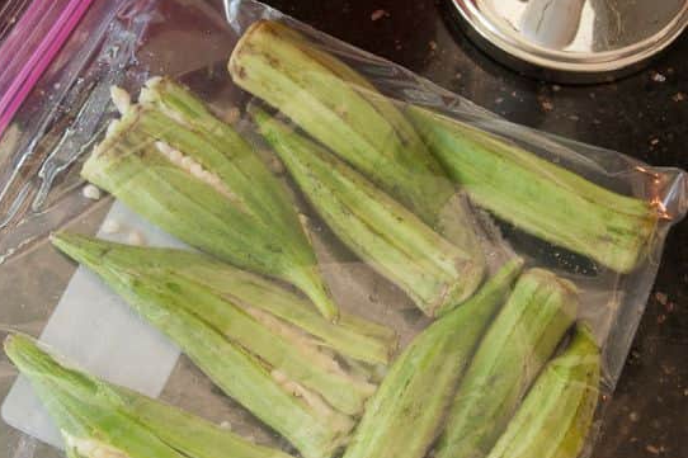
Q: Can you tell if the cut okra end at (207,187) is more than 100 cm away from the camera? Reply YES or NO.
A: NO
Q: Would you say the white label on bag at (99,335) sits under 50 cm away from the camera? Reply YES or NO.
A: NO
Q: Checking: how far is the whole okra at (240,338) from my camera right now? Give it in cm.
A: It's roughly 64.2 cm from the lens.
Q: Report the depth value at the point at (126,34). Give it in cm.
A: About 69.7 cm from the camera.
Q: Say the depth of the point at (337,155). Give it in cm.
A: 67.3 cm from the camera.
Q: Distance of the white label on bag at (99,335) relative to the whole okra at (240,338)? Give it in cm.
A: Just about 4.2 cm.
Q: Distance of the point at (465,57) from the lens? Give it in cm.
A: Depth: 71.0 cm.
